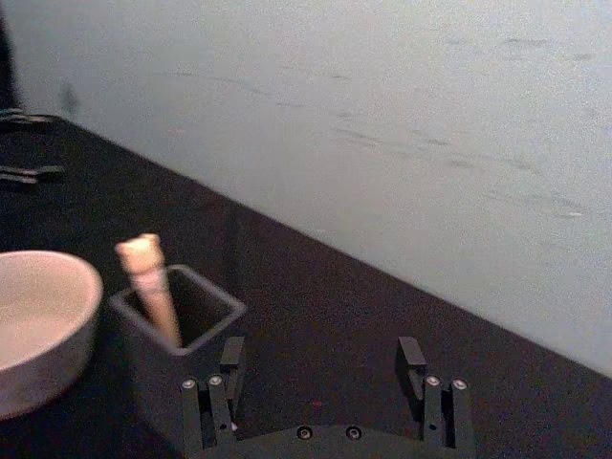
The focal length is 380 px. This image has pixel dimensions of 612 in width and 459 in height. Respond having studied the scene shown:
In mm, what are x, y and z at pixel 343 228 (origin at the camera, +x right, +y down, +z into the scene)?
(55, -2, 516)

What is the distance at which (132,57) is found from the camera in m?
0.621

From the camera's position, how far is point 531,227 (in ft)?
1.266

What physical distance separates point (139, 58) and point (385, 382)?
23.92 inches

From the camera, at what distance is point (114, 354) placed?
0.330 m

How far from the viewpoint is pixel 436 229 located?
1.456ft

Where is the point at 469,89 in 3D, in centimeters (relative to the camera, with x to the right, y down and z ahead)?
(16.4, -13.8, 36.9)

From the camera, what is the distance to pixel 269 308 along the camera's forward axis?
16.15 inches

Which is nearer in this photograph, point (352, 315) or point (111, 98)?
point (352, 315)

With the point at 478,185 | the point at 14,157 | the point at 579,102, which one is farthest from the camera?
the point at 14,157

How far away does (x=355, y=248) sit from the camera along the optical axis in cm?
51.9

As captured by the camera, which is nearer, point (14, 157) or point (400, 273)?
point (400, 273)

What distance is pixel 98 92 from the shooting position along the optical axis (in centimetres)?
70.9

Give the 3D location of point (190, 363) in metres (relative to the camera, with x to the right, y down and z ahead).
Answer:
(-0.060, 0.072, 0.201)

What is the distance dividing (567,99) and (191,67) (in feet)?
1.567

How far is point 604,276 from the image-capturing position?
0.366m

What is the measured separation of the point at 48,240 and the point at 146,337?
1.111 feet

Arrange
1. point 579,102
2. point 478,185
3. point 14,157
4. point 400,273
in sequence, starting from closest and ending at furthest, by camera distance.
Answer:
point 579,102
point 478,185
point 400,273
point 14,157

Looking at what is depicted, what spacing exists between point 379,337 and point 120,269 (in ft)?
0.984

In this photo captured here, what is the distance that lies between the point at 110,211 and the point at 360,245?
1.162 ft

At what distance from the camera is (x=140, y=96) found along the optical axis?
64.7 centimetres

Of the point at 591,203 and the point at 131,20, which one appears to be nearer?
the point at 591,203

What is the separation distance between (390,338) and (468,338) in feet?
0.295
